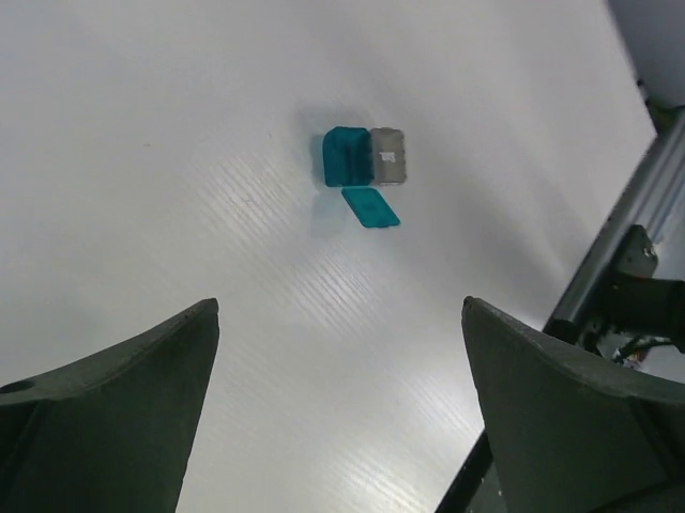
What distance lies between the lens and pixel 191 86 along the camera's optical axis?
247 millimetres

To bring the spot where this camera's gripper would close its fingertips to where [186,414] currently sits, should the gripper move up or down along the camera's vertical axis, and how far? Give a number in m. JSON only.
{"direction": "down", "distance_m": 0.026}

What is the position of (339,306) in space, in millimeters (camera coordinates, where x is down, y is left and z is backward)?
(33, 5, -302)

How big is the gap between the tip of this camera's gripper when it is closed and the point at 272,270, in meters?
0.14

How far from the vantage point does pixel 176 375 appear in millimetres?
111

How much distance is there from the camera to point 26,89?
20.8cm

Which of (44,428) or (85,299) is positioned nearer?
(44,428)

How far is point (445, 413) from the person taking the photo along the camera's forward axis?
1.176ft

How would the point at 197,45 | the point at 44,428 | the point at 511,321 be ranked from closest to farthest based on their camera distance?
the point at 44,428
the point at 511,321
the point at 197,45

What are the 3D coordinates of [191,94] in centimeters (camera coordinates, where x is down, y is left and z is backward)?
(-9.8, 9.2, -24.7)

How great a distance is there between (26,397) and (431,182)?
0.31m

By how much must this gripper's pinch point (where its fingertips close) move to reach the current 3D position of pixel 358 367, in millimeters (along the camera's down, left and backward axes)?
(62, -11, -162)

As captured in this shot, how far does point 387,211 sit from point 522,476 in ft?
0.64

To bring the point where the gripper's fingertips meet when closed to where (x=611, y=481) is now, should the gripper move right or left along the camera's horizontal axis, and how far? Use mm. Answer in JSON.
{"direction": "right", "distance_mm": 46}

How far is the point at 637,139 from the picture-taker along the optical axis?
511 mm

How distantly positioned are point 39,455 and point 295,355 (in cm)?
22.6

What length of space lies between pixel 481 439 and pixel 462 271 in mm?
161

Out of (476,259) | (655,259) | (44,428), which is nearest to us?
(44,428)

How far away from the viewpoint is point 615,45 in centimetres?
48.3

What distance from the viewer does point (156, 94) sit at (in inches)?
9.36

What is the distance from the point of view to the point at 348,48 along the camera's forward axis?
0.984ft

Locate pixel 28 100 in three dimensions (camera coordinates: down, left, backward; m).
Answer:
(-0.080, 0.160, -0.208)

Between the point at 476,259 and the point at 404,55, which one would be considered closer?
the point at 404,55

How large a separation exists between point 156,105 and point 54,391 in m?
0.21

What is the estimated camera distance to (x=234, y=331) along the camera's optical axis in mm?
264

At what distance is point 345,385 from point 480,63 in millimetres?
299
